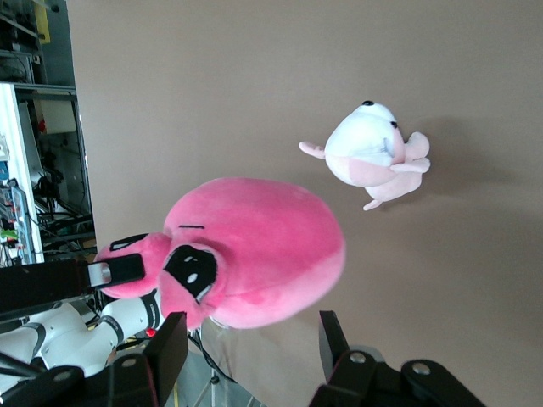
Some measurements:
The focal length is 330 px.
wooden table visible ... No
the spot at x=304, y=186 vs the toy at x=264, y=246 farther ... The spot at x=304, y=186
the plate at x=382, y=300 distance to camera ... Not in the image
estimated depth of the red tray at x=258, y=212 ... Not in view
